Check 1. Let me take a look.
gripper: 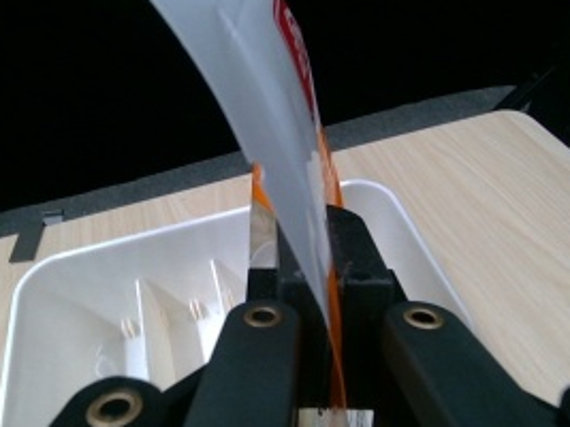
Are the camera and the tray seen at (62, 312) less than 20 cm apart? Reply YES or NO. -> NO
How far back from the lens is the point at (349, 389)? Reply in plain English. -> The point at (349, 389) lies at roughly 8.1 cm from the camera.
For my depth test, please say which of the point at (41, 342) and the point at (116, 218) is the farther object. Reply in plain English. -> Given the point at (41, 342) and the point at (116, 218), the farther one from the lens is the point at (116, 218).
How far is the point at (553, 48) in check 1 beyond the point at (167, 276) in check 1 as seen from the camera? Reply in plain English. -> The depth gap between the point at (167, 276) in check 1 and the farther point at (553, 48) in check 1 is 89.7 cm.
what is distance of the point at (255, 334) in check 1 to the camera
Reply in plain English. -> The point at (255, 334) in check 1 has a depth from the camera of 6.7 cm.
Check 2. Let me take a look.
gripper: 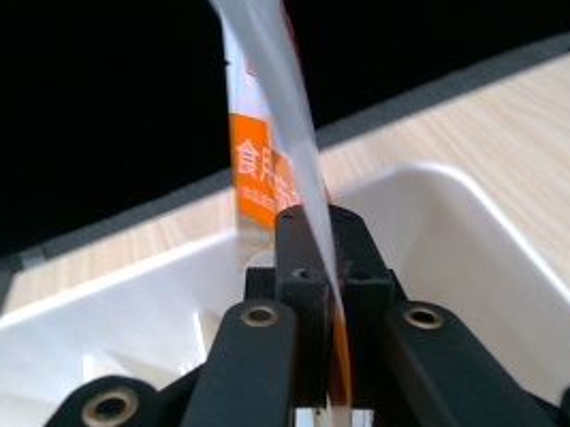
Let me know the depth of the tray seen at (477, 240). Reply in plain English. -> The camera is separated from the tray seen at (477, 240) by 18.3 cm.
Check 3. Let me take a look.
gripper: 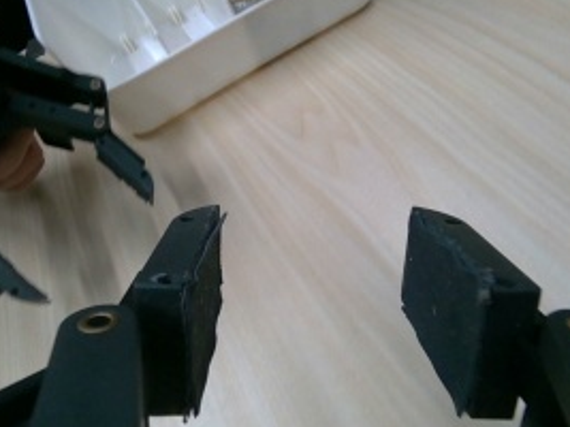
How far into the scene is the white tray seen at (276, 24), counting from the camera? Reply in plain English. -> The white tray seen at (276, 24) sits 31.3 cm from the camera.
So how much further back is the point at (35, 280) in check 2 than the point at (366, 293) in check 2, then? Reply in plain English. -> The difference in camera distance, the point at (35, 280) in check 2 minus the point at (366, 293) in check 2, is 25.2 cm.
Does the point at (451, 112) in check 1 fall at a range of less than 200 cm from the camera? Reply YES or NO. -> YES
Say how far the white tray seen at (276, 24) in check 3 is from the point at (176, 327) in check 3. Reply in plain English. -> A straight line from the white tray seen at (276, 24) in check 3 to the point at (176, 327) in check 3 would be 28.2 cm long.
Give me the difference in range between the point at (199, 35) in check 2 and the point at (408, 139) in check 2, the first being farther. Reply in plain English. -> The range offset of the point at (199, 35) in check 2 beyond the point at (408, 139) in check 2 is 50.6 cm.
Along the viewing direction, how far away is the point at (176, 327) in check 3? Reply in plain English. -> The estimated depth of the point at (176, 327) in check 3 from the camera is 7.1 cm.
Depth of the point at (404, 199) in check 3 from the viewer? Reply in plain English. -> Measured from the camera, the point at (404, 199) in check 3 is 23.9 cm away.
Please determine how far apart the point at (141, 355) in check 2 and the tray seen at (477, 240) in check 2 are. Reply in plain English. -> The distance from the point at (141, 355) in check 2 to the tray seen at (477, 240) in check 2 is 15.6 cm.
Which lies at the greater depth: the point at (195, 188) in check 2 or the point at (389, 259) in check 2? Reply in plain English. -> When the point at (195, 188) in check 2 and the point at (389, 259) in check 2 are compared by camera distance, the farther is the point at (195, 188) in check 2.
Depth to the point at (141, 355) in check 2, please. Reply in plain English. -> The distance from the camera to the point at (141, 355) in check 2 comes out to 21.6 cm.
